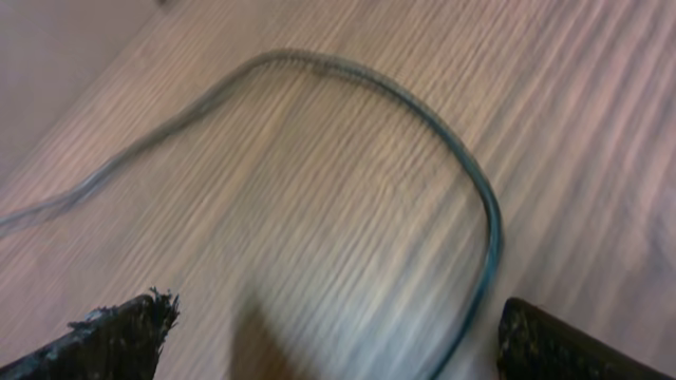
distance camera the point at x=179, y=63 0.218 metres.
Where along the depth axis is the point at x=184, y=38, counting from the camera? 0.230 metres.
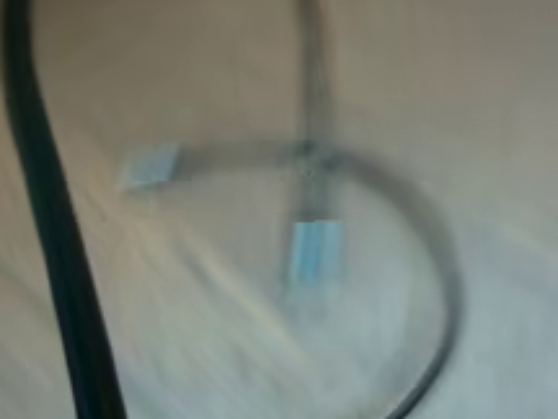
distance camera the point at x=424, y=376 0.404 metres.
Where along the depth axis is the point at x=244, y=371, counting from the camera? 0.407 metres.
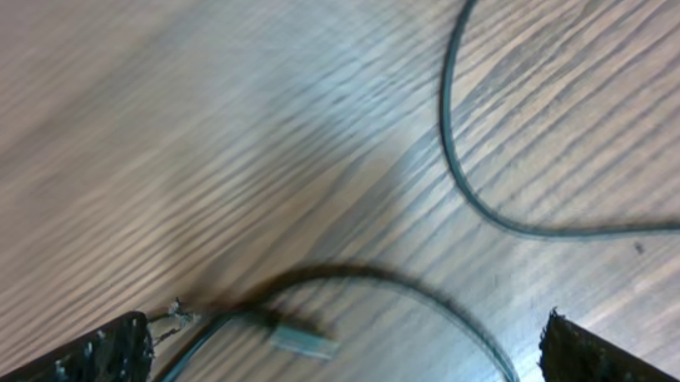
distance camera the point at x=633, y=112 0.174 metres.
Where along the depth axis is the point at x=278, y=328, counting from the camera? 0.186 metres.
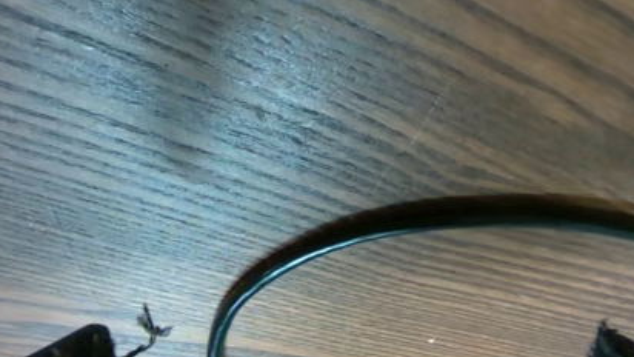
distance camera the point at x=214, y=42 0.087 metres.
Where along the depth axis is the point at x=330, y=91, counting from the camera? 0.092 metres.
